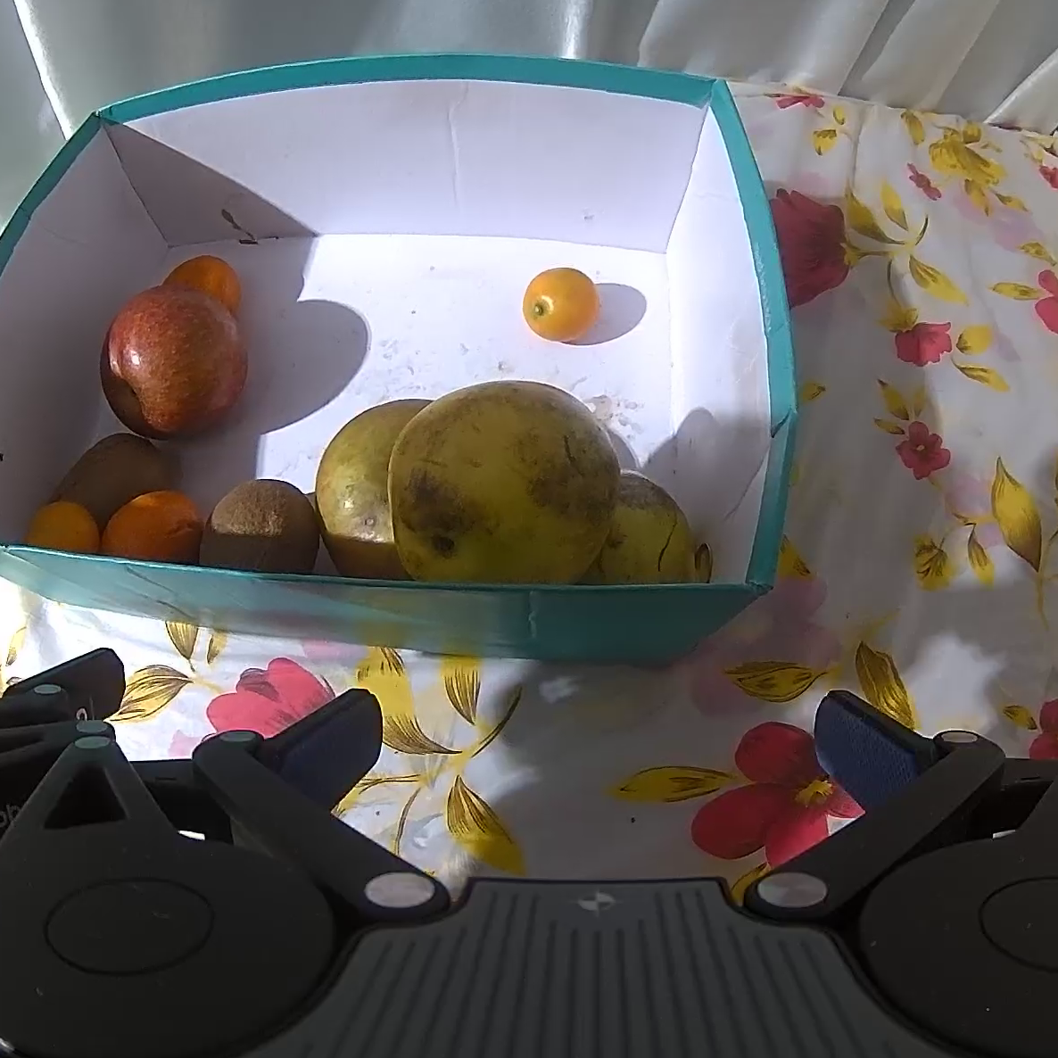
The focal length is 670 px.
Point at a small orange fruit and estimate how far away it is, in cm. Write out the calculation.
Pixel: (561, 303)
Edges: (523, 305), (599, 305)
Size in pixels = 599 - 523 = 76 px
True size ≈ 3.2 cm
Distance from the camera = focal length · true size / size in pixels = 670 · 3.2 / 76 = 28.2 cm
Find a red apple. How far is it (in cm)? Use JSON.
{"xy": [175, 359], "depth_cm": 21.1}
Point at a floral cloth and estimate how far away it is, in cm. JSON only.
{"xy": [1034, 471], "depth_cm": 29.4}
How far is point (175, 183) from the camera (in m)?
0.247
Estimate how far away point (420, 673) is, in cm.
23.8
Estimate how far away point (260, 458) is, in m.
0.257
